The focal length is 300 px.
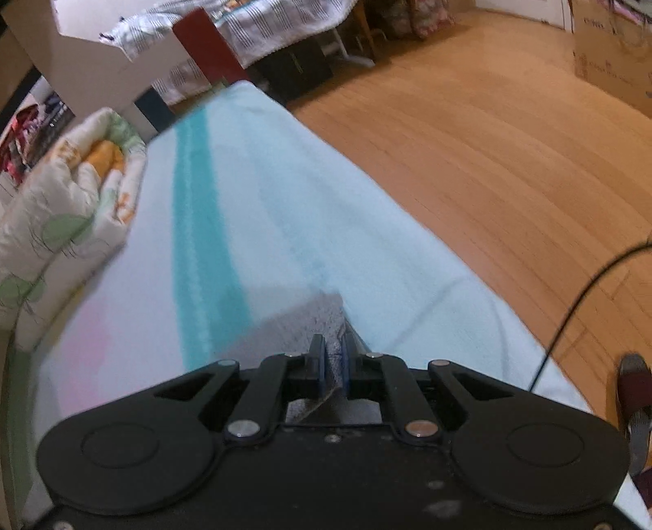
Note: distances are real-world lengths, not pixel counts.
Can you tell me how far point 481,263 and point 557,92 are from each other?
0.88 meters

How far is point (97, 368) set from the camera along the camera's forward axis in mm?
335

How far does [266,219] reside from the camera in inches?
13.89

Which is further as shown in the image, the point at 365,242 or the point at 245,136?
the point at 245,136

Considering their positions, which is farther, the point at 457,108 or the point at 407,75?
the point at 407,75

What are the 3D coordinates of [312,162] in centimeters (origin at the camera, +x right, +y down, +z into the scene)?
(-2.7, -14.9, 38.7)

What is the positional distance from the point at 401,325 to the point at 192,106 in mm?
982

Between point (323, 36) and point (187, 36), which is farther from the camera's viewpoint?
point (323, 36)

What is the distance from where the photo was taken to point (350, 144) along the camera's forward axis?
104.0 centimetres

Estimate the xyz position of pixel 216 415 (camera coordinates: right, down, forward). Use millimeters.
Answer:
(-29, 35, 66)

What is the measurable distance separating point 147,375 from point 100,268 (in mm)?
386

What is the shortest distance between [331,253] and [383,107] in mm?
1055

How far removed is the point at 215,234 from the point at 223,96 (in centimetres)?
63.0

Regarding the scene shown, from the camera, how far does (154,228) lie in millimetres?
462

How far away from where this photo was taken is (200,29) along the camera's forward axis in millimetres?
627

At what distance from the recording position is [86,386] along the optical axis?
0.33 metres

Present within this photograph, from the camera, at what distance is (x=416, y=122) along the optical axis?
38.07 inches

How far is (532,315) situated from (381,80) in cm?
124.5

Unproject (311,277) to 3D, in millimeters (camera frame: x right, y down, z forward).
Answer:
(-20, 4, 284)

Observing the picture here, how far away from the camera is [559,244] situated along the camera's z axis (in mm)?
563

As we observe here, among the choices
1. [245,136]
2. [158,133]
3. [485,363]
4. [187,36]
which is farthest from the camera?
[158,133]

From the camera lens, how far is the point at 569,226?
0.57 meters

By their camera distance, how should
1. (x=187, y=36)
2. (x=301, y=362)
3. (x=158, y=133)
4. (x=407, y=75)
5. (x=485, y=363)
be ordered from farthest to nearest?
(x=407, y=75) → (x=158, y=133) → (x=187, y=36) → (x=485, y=363) → (x=301, y=362)
